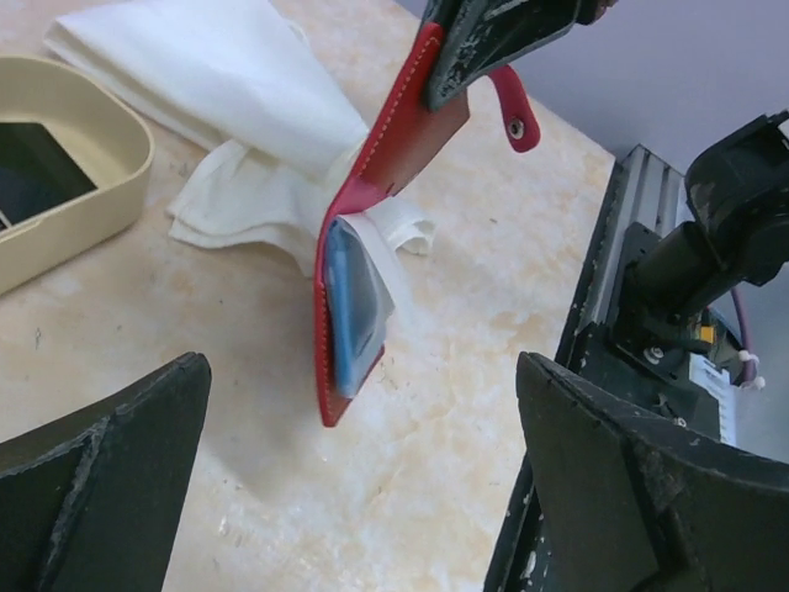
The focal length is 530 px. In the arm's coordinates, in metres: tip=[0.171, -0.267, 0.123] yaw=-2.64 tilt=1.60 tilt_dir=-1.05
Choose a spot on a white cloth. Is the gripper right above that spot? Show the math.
White cloth: pixel (211, 64)
Where the gripper would land: (264, 505)
Offset right in the picture ≈ -0.082 m
Offset up in the picture ≈ 0.271 m
Picture right, in the arm's axes = (cos(yaw), sin(yaw)) = (cos(-2.64), sin(-2.64)) = (-0.877, -0.481)
Picture up, in the arm's axes = (-sin(yaw), cos(yaw)) = (0.481, -0.877)
Move = offset right × picture right + offset up × picture up = -0.082 × (-0.877, -0.481) + 0.271 × (0.481, -0.877) = (0.202, -0.198) m
Goal = tip + move = (0.171, -0.267) + (0.202, -0.198) = (0.373, -0.465) m
Distance to move = √(0.202² + (-0.198)²) = 0.283 m
Lined up (within 0.02 m)? 0.283 ≥ 0.02, so no
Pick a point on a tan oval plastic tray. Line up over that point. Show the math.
Tan oval plastic tray: pixel (11, 86)
Where the gripper would land: (264, 505)
Offset right in the picture ≈ -0.169 m
Offset up in the picture ≈ 0.181 m
Picture right, in the arm's axes = (cos(yaw), sin(yaw)) = (cos(-2.64), sin(-2.64)) = (-0.877, -0.481)
Picture up, in the arm's axes = (-sin(yaw), cos(yaw)) = (0.481, -0.877)
Move = offset right × picture right + offset up × picture up = -0.169 × (-0.877, -0.481) + 0.181 × (0.481, -0.877) = (0.235, -0.077) m
Goal = tip + move = (0.171, -0.267) + (0.235, -0.077) = (0.406, -0.344) m
Distance to move = √(0.235² + (-0.077)²) = 0.247 m
Lined up to begin with (within 0.02 m)? 0.247 ≥ 0.02, so no
